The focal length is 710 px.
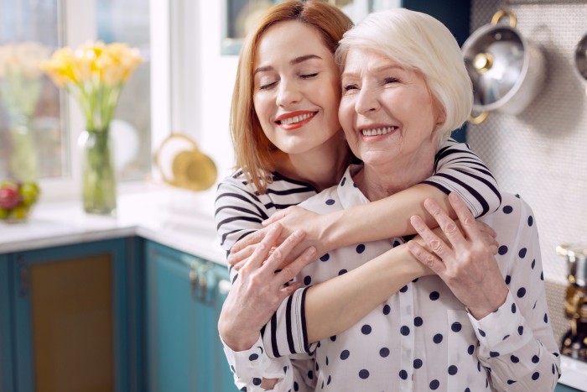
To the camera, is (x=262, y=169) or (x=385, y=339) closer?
(x=385, y=339)

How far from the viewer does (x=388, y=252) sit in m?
1.18

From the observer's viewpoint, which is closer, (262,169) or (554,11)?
(262,169)

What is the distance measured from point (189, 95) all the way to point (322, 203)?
1.97 m

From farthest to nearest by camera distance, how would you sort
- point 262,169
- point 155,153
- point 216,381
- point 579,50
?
1. point 155,153
2. point 216,381
3. point 579,50
4. point 262,169

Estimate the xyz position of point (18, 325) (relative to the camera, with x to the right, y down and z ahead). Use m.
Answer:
(-0.95, 0.45, 2.45)

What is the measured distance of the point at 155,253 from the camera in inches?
102

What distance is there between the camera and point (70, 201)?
3.08 meters

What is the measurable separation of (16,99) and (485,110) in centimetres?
194

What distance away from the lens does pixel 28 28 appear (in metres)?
2.92

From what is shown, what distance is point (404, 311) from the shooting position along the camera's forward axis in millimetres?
1181

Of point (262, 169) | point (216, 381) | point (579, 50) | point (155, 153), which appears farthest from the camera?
point (155, 153)

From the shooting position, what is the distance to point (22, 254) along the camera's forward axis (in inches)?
95.0

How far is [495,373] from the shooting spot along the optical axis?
46.9 inches

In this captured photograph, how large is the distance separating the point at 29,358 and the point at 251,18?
1.47 metres

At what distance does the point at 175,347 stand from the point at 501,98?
4.72 ft

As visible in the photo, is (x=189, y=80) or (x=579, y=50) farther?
(x=189, y=80)

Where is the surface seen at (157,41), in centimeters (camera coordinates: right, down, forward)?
(-61, -69, 318)

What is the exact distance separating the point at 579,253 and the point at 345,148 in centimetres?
62

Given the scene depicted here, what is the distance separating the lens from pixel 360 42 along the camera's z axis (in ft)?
3.82

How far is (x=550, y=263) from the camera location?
2045mm

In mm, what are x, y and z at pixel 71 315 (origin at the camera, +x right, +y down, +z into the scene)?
(-811, 435, 2582)

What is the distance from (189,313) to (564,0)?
5.08ft
